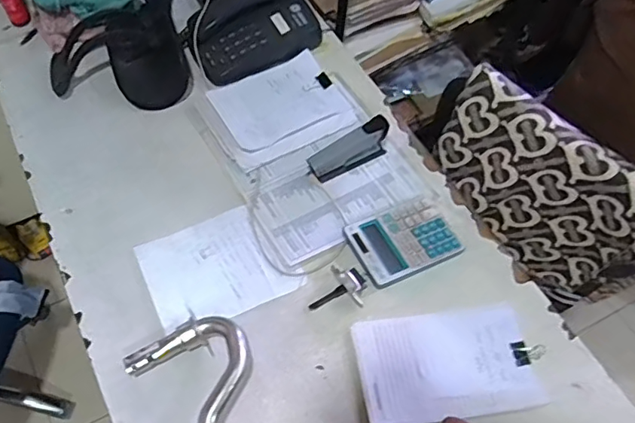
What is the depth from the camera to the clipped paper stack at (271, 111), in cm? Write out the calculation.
Edge pixels: (215, 137), (338, 82)
Actual size parallel to the image plane: about 22.4 cm
Size in pixels = sqrt((338 - 215)^2 + (137 - 82)^2) = 135 px
Focal length: about 510 px
Distance = focal length * actual size / size in pixels = 510 * 22.4 / 135 = 84.6 cm
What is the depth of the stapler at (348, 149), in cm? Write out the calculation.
Edge pixels: (309, 172), (389, 123)
Actual size parallel to the image plane: about 14.3 cm
Size in pixels = sqrt((389 - 309)^2 + (172 - 123)^2) = 94 px
Distance = focal length * actual size / size in pixels = 510 * 14.3 / 94 = 77.6 cm
